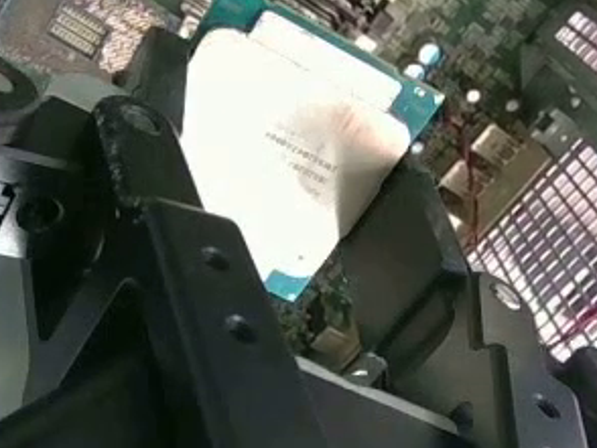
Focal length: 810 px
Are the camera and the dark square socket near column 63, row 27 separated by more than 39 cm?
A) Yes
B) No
B
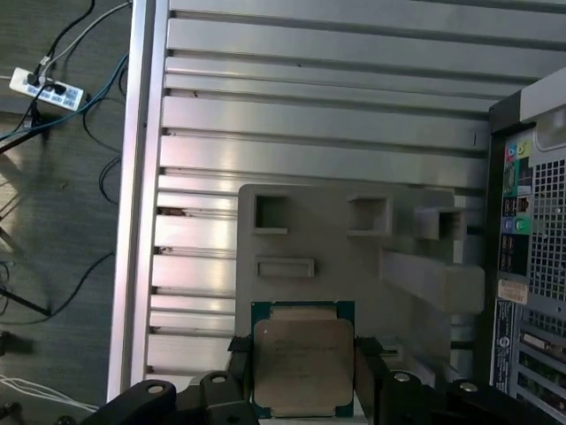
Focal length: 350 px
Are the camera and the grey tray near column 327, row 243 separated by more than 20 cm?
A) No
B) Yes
B
